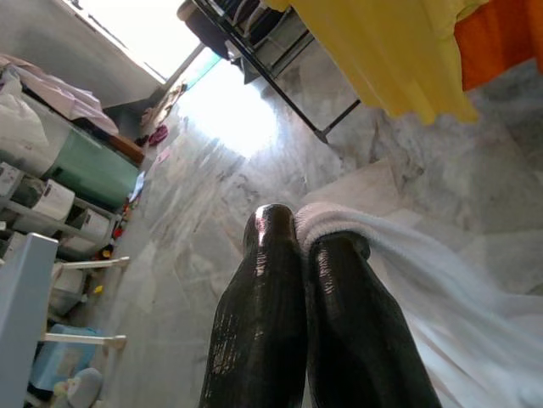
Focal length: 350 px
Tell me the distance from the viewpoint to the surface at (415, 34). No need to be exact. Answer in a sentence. The surface at (415, 34) sits about 65 centimeters away.
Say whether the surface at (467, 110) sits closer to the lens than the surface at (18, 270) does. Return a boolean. False
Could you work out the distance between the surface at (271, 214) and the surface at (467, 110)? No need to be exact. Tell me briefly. 88 centimeters
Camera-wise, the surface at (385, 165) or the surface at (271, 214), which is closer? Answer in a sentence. The nearer one is the surface at (271, 214).
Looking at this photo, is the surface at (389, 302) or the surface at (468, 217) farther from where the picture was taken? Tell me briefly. Farther: the surface at (468, 217)
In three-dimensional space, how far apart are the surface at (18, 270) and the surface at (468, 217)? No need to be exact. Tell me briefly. Around 93 centimeters, point to point.
